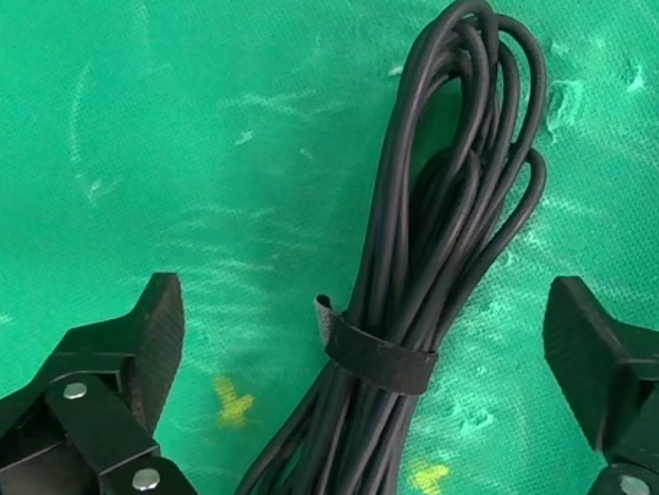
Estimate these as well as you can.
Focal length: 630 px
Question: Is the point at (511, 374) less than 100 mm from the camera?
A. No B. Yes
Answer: A. No

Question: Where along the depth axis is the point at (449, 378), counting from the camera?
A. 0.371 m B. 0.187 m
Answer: B. 0.187 m

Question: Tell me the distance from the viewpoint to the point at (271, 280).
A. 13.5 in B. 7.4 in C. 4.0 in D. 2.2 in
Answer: B. 7.4 in

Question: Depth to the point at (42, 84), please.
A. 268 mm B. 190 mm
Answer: B. 190 mm

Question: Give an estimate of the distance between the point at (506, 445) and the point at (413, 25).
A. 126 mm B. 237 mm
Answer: A. 126 mm

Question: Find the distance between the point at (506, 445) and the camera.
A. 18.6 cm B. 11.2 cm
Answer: A. 18.6 cm

